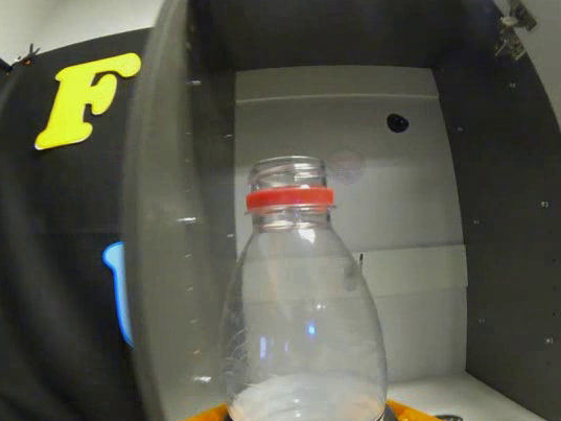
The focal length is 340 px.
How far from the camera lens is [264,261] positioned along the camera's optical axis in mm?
103

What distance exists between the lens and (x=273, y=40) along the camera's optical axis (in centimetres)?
44.6

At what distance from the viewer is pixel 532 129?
265 mm

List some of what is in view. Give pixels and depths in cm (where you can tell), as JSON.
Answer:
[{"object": "open grey cabinet", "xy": [513, 232], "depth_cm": 31.7}, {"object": "red neck ring", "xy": [291, 200]}]

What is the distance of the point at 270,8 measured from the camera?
0.353 meters

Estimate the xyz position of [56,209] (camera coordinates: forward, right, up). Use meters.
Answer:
(0.665, -0.530, 0.019)

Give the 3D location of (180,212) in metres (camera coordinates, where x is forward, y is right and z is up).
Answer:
(0.279, -0.087, -0.001)

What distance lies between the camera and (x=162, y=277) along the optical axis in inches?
8.97

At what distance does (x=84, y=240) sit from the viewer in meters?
0.652

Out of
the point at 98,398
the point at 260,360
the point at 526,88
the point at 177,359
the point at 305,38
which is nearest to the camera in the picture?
the point at 260,360

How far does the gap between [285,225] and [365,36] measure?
1.516 ft

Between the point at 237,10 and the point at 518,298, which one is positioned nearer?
the point at 518,298

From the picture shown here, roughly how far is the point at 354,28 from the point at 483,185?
0.309 m

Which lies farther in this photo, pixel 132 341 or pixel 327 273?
pixel 132 341

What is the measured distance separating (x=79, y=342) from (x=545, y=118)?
2.986 ft

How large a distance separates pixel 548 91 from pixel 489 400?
41.3 cm

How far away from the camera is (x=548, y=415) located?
189 mm

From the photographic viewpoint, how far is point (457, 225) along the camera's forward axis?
0.461 m
